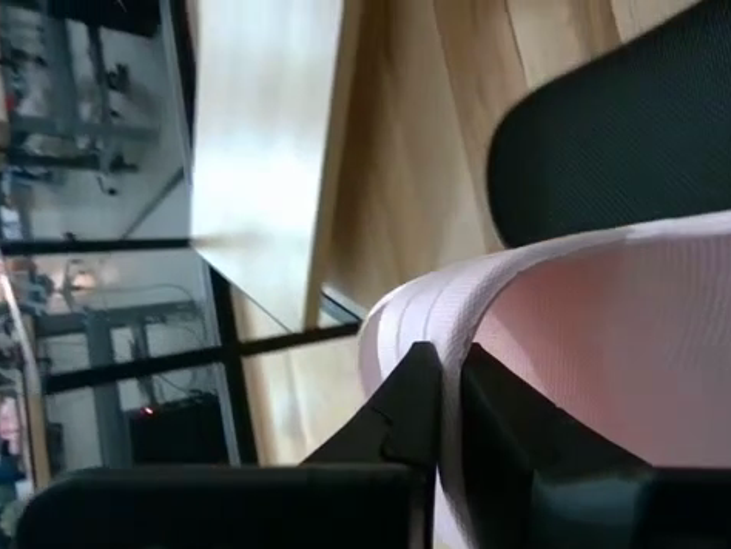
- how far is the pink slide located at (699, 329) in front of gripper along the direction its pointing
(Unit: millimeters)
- About 20 mm, forward only.
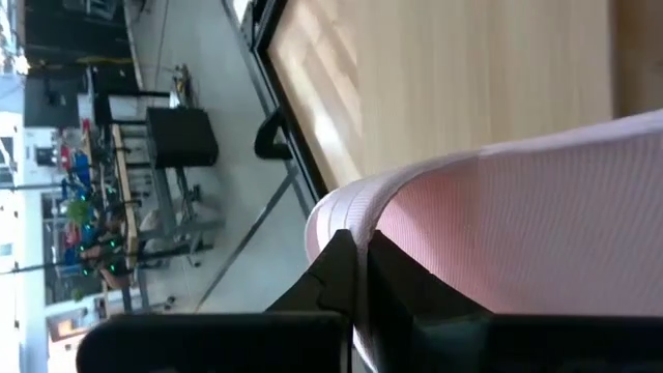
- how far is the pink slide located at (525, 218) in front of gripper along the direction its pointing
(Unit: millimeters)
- About 18 mm, forward only.
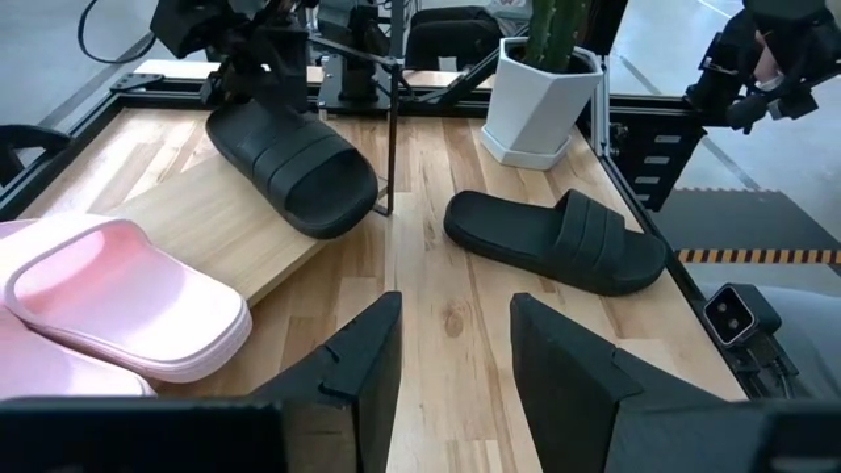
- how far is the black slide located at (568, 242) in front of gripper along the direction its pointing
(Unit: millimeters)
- About 310 mm, forward only.
